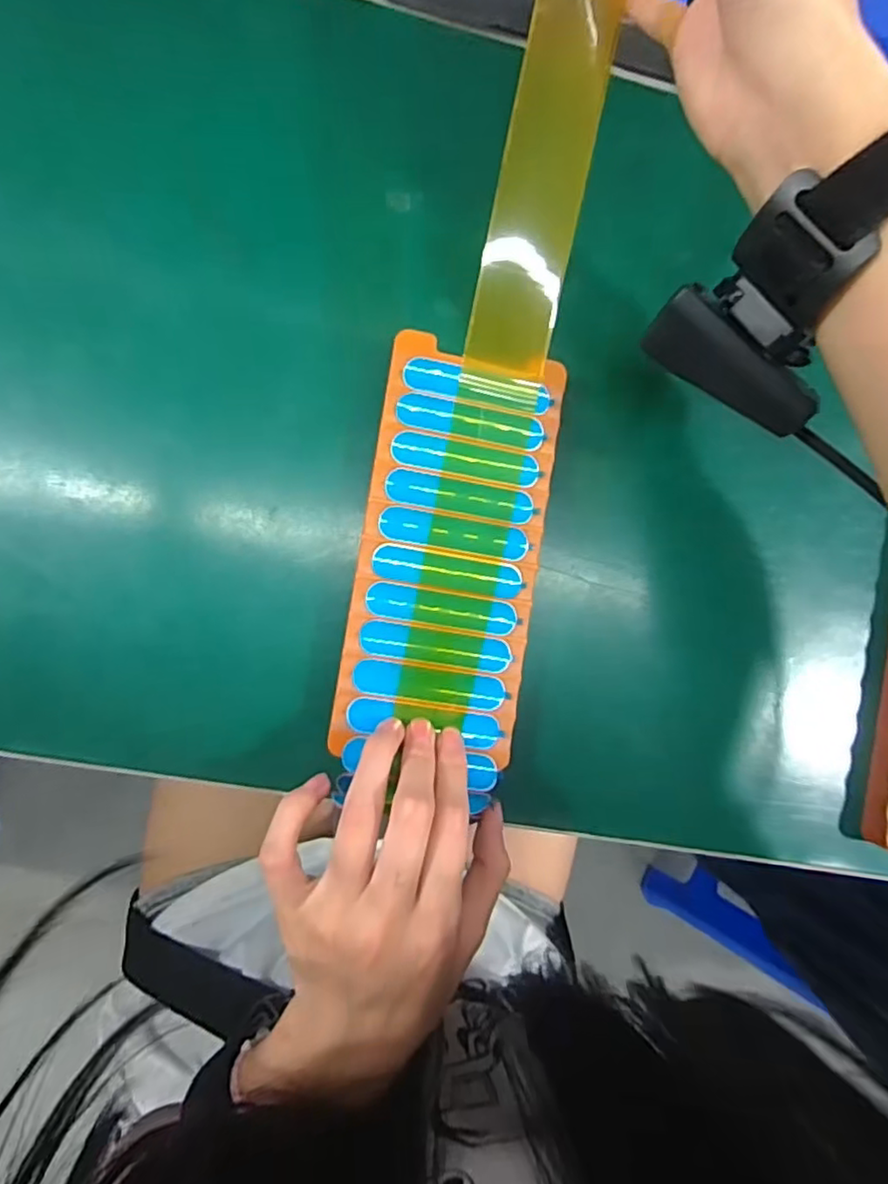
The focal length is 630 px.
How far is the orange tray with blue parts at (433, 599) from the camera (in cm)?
25.7
